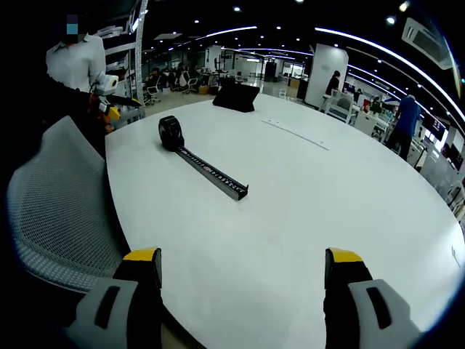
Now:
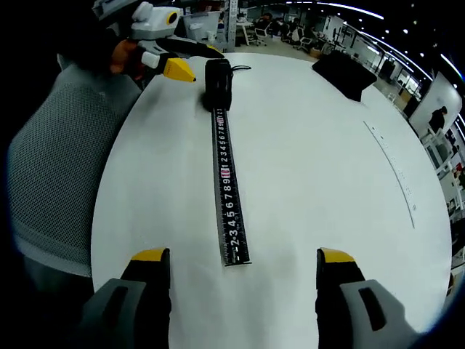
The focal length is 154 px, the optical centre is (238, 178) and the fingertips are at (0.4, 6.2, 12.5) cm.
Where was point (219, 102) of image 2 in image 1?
[176, 144]
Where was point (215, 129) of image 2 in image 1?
[189, 160]
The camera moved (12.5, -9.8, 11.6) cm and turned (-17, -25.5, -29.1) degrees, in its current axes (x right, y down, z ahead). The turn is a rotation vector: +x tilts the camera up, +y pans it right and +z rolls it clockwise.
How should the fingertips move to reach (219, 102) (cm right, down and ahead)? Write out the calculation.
Match in image 1: (176, 144)
Lens distortion: small
With the camera's turn undone = (176, 144) rotated by (17, 25.5, 29.1) degrees = (280, 84)
Shift in x = 280 - 219 = 61 px
Pixels from centre = 280 - 238 = 42 px
Depth = (focal length * move right - pixels from centre * move ahead) / shift = (154 * 12.5 - 42 * 11.6) / 61 = (1925 - 487.2) / 61 = 1437.8 / 61 = 23.6 cm
Right of the camera ~ -3.1 cm
Down from the camera ~ -12.7 cm
Offset = (right, down, depth) - fingertips = (-3.1, -12.7, 23.6) - (0.4, 6.2, 12.5) = (-3.5, -18.9, 11.1) cm
Between the fingers? no
